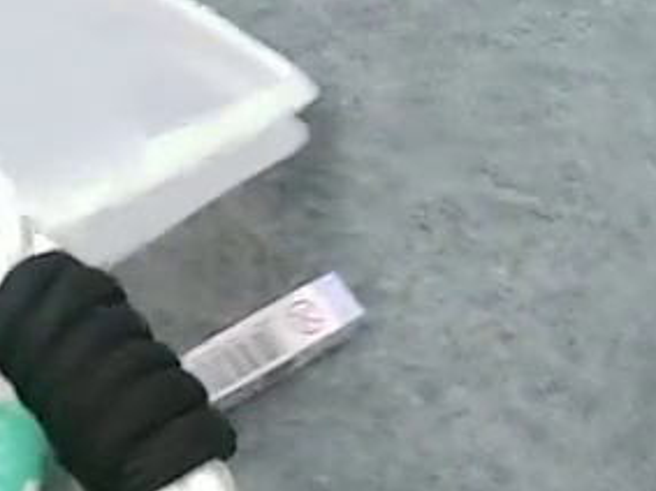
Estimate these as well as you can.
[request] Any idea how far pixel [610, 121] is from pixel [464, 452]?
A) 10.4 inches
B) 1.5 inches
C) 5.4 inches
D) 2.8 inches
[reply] C)
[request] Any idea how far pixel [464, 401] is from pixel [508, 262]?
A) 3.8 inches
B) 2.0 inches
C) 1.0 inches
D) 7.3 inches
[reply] B)
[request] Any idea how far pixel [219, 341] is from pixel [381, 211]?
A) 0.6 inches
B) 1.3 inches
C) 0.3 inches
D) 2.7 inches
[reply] D)
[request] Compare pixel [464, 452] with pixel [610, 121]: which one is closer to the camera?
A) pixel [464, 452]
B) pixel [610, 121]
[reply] A)
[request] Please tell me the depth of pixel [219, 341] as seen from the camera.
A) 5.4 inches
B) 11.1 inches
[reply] B)
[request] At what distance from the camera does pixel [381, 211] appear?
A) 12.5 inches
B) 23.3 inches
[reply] A)
